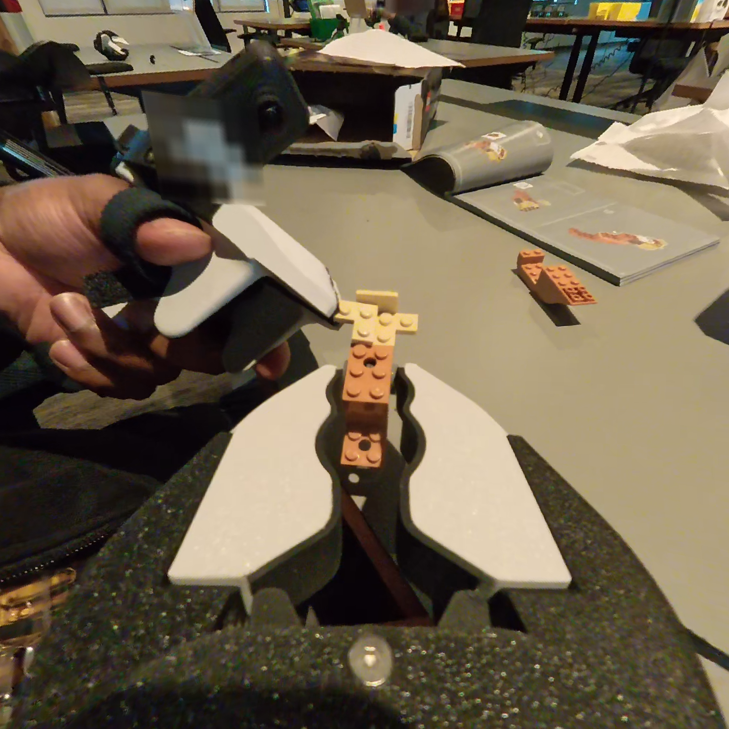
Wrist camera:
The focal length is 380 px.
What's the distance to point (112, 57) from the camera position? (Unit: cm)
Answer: Point (112, 57) sits about 181.5 cm away.
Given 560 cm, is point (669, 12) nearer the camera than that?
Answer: Yes
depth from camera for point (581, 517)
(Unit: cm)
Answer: 7.1 cm, roughly.
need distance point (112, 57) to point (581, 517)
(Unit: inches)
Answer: It's about 97.8 in.
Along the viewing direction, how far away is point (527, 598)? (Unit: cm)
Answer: That's 5.7 cm.
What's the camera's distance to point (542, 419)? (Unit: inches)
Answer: Somewhere near 7.1 in.
